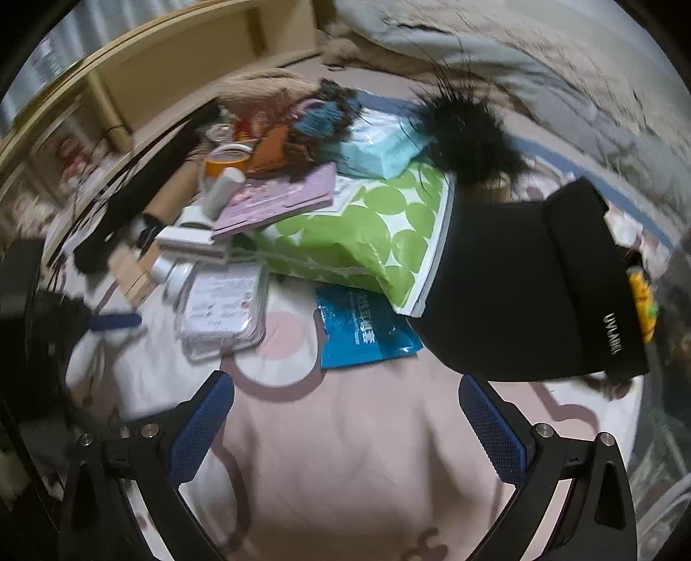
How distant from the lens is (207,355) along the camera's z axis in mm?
180

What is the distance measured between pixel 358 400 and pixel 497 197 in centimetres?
21.3

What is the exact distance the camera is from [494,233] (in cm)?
15.7

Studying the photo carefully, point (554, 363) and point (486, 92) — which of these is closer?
point (554, 363)

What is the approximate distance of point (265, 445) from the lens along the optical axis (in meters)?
0.150

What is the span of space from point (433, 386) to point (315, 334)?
0.292 feet

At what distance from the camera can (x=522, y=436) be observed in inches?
2.37

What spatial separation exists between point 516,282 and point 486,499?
14.2 centimetres

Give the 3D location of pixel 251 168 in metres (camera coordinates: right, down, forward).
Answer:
(-0.074, -0.100, 0.179)

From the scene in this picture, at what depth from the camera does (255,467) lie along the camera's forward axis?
142 millimetres

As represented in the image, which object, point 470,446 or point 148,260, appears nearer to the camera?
point 470,446

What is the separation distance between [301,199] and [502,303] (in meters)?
0.144

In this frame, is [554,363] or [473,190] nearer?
[554,363]

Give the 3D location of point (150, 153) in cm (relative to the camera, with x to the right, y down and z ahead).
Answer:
(-42.1, -30.6, 38.8)

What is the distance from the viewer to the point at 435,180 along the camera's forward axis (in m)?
0.178

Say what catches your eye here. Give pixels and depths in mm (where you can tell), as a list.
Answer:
- black cap [526,294]: 139 mm
- green-spotted bag [367,233]: 142 mm
- pale blanket [345,452]: 145 mm
- clear plastic pack [225,311]
- blue packet [362,327]: 171 mm

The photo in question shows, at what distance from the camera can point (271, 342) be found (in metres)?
0.188

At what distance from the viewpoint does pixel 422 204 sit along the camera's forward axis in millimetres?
157
